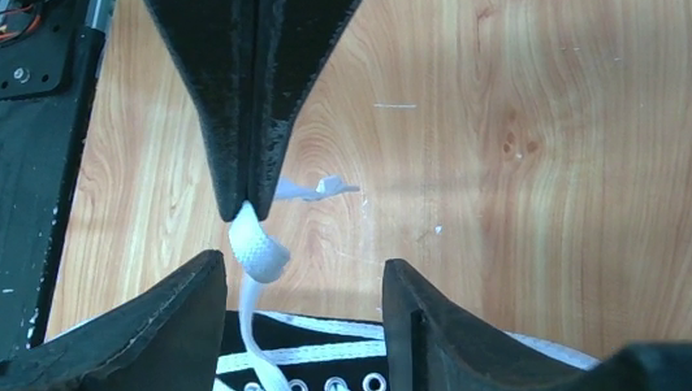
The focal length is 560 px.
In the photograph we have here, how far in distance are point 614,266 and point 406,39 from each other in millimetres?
156

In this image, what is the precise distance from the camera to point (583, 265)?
0.244m

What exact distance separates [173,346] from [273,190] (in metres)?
0.043

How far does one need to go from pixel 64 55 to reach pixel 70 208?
0.113 meters

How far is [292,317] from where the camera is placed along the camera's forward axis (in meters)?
0.221

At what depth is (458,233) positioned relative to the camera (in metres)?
0.266

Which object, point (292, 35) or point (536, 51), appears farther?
point (536, 51)

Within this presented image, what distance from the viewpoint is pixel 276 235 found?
299 millimetres

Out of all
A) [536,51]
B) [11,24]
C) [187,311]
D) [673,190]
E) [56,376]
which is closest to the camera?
[56,376]

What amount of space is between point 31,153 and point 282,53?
35.3cm

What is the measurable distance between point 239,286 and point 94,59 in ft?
0.702

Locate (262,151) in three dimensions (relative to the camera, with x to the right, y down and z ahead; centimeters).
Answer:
(-1.7, -0.9, 11.2)

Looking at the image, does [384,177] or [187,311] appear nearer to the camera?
[187,311]

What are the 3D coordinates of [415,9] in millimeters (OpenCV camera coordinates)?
(38, -102, 309)

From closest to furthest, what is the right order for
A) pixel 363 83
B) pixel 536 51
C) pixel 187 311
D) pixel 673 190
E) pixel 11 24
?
1. pixel 187 311
2. pixel 673 190
3. pixel 536 51
4. pixel 363 83
5. pixel 11 24

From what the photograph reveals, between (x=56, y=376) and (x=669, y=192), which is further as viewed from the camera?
(x=669, y=192)

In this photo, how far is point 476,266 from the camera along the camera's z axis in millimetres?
259

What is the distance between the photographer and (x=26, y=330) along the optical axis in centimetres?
33.8

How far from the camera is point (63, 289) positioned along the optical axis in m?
0.337

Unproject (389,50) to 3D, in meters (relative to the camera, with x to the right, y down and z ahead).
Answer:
(0.024, -0.080, 0.307)

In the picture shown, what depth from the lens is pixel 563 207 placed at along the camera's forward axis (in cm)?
25.4

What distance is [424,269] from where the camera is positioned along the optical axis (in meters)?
0.267
